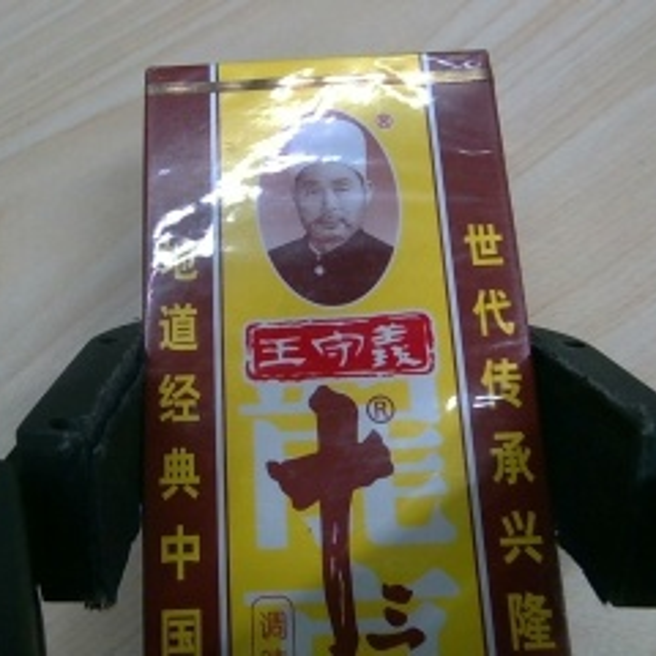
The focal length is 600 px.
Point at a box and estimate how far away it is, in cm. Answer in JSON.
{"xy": [348, 512], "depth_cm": 7.6}
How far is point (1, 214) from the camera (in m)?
0.136
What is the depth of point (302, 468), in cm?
7.8
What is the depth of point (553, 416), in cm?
8.0
